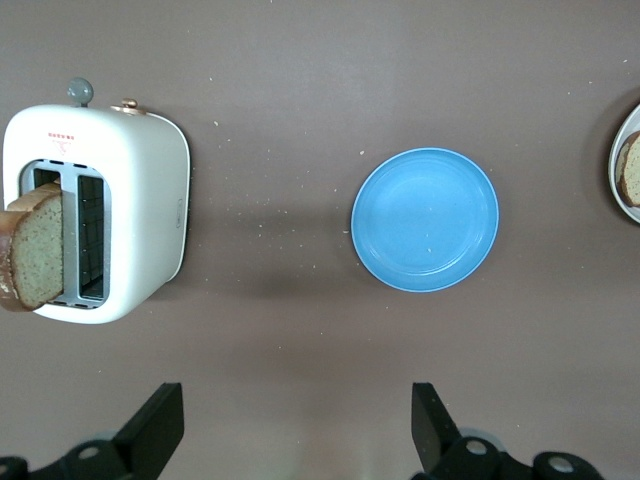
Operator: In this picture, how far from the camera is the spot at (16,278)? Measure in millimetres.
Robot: About 327 millimetres.
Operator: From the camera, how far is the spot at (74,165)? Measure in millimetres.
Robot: 371 millimetres from the camera.
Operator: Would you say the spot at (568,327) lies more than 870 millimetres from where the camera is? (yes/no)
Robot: No.
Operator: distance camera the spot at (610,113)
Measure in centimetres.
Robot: Its depth is about 50.5 centimetres.
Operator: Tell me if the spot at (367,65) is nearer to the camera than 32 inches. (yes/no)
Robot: Yes.
